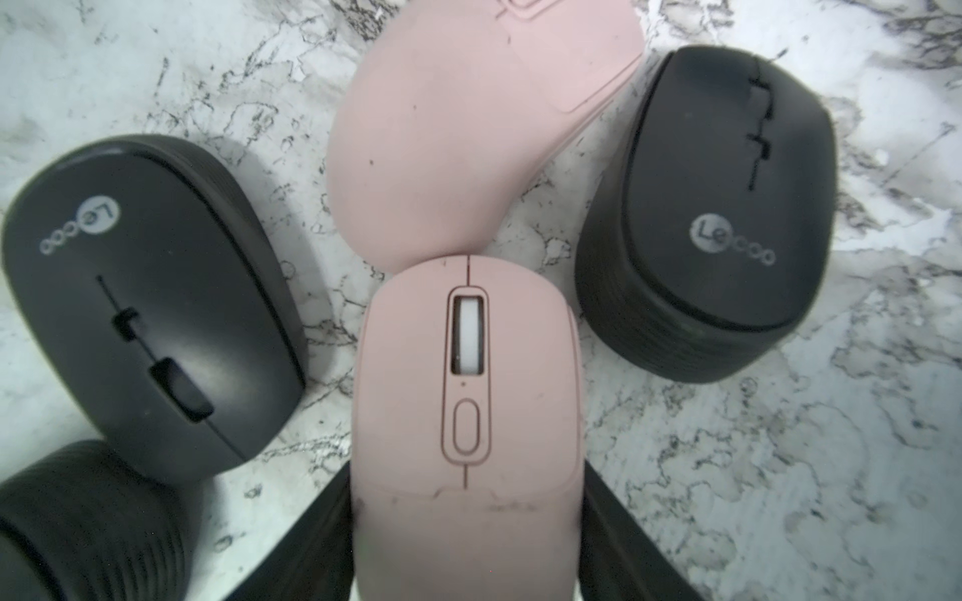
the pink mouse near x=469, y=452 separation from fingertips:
3.4 centimeters
